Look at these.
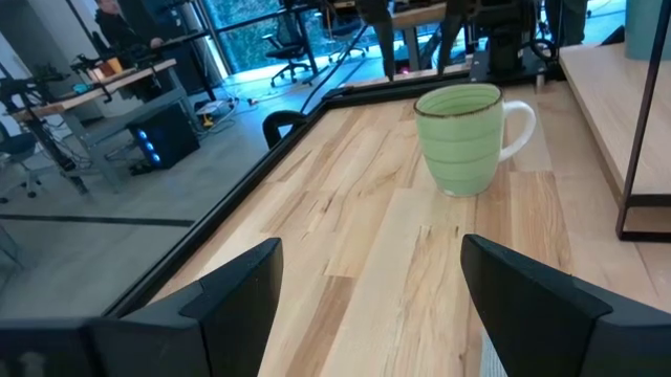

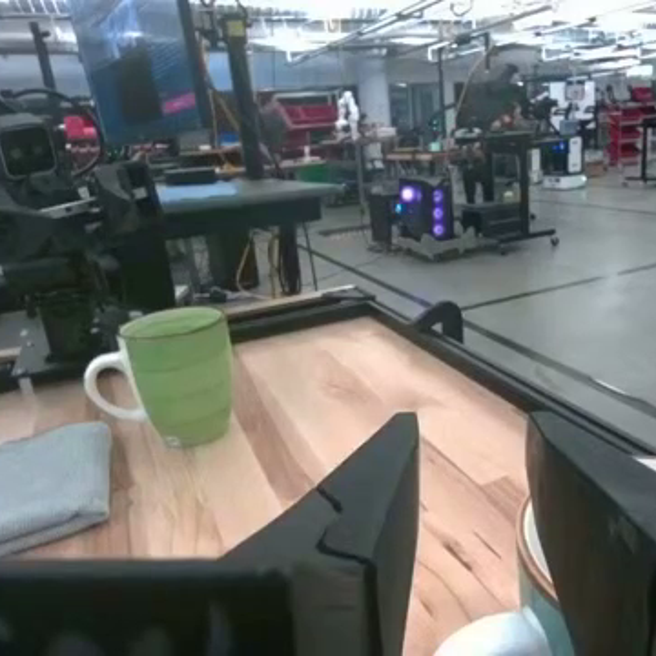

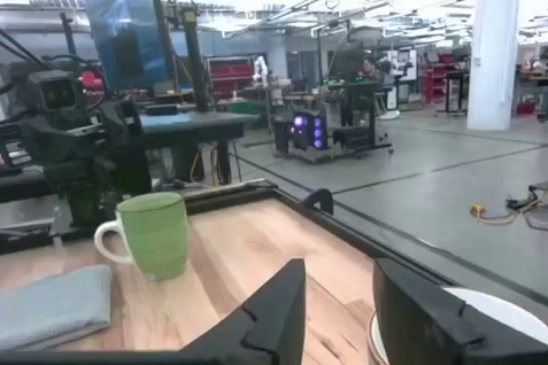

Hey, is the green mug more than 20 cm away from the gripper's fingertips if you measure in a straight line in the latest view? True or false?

True.

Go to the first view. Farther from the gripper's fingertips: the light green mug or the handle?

The handle.

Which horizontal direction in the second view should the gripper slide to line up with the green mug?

Left.

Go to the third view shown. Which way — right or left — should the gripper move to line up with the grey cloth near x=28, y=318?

Left.

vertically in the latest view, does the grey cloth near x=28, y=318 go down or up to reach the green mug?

Up.

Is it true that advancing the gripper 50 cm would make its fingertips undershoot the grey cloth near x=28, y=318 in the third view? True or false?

False.

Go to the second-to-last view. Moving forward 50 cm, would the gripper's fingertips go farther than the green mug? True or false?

True.

